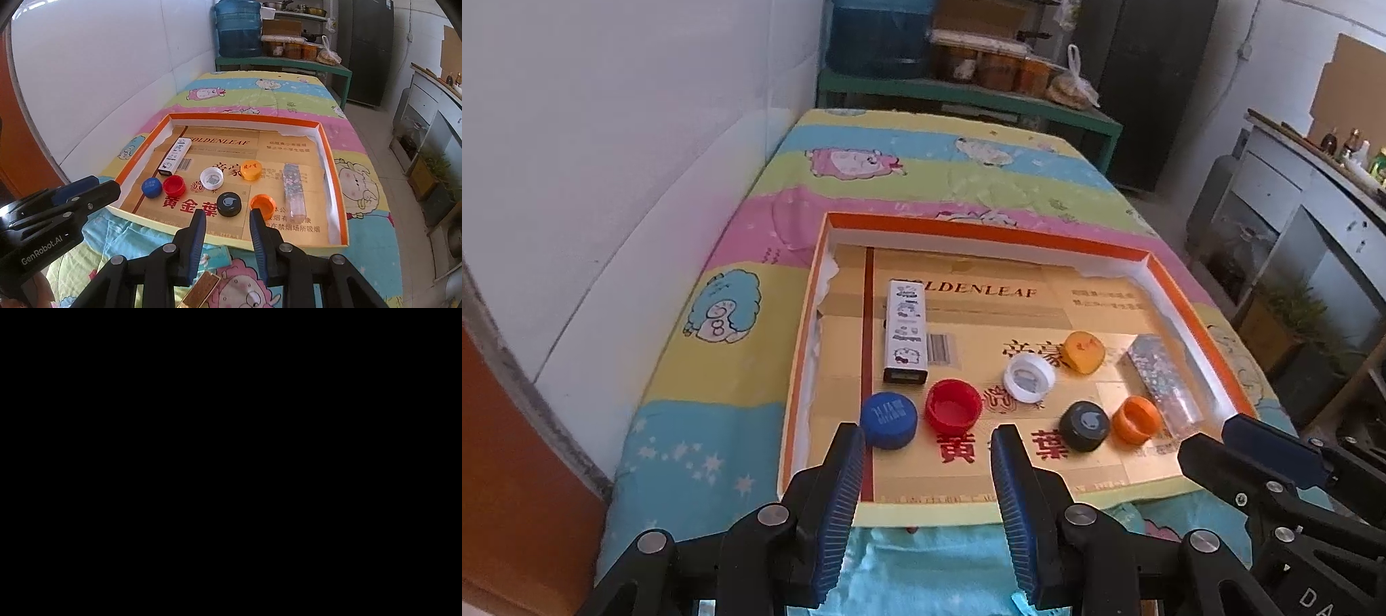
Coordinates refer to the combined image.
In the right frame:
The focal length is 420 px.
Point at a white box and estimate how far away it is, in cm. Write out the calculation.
Pixel: (906, 332)
Edges: (885, 331), (926, 333)
Apparent size = √((926 − 885)² + (333 − 331)²) = 41 px
True size ≈ 2.5 cm
Distance = focal length × true size ÷ apparent size = 420 × 2.5 ÷ 41 = 25.6 cm
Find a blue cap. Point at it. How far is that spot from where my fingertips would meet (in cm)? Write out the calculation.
Where the fingertips would meet: pixel (929, 436), depth ≈ 13.1 cm
Blue cap: pixel (889, 419), depth ≈ 21.0 cm
Ahead = object depth − fingertip depth = 21.0 − 13.1 = 7.9 cm
Right of the fingertips ≈ -2.0 cm
Down from the fingertips ≈ 1.2 cm
Distance = √(ahead² + right² + down²) = √(7.9² + (-2.0)² + 1.2²) = 8.2 cm
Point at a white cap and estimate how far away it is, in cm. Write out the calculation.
Pixel: (1028, 378)
Edges: (1009, 362), (1048, 393)
Apparent size = √((1048 − 1009)² + (393 − 362)²) = 50 px
True size ≈ 3.1 cm
Distance = focal length × true size ÷ apparent size = 420 × 3.1 ÷ 50 = 26.0 cm
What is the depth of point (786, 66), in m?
0.514
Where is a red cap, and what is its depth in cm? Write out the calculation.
Pixel: (953, 405)
Edges: (944, 438), (961, 379)
Apparent size = √((961 − 944)² + (438 − 379)²) = 61 px
True size ≈ 3.5 cm
Distance = focal length × true size ÷ apparent size = 420 × 3.5 ÷ 61 = 24.1 cm
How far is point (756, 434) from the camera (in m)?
0.204
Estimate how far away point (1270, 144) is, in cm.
97.9
